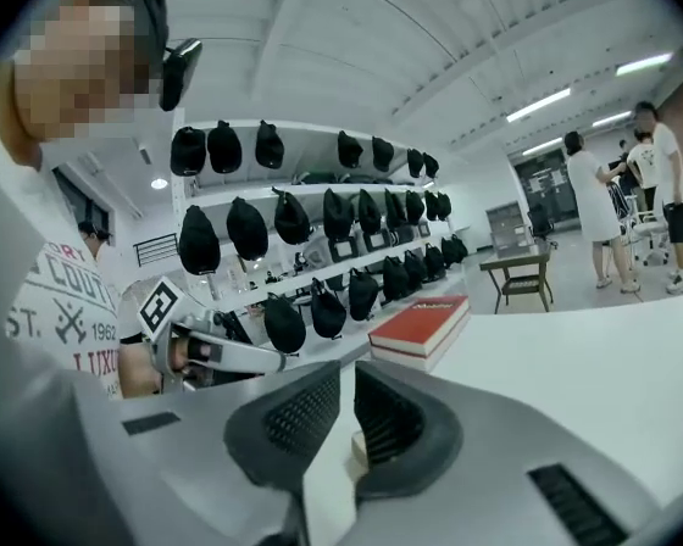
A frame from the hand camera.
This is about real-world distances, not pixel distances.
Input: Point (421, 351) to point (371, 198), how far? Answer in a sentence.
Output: The Euclidean distance from point (421, 351) to point (371, 198) measures 0.91 metres.
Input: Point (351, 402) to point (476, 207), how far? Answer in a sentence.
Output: The Euclidean distance from point (351, 402) to point (476, 207) measures 5.22 metres.
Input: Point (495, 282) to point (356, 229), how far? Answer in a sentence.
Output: The Euclidean distance from point (495, 282) to point (356, 229) measures 1.39 metres.
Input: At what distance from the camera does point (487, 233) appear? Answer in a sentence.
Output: Measured from the camera, point (487, 233) is 3.80 metres away.
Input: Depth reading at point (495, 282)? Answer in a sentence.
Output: From the viewpoint of this photo, point (495, 282) is 1.39 metres away.
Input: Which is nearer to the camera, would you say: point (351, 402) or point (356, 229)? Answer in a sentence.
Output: Of point (351, 402) and point (356, 229), the camera is closer to point (351, 402).
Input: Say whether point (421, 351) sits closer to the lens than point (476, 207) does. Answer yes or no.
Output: yes
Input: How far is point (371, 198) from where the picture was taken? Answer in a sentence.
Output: The range from the camera to point (371, 198) is 1.02 metres.
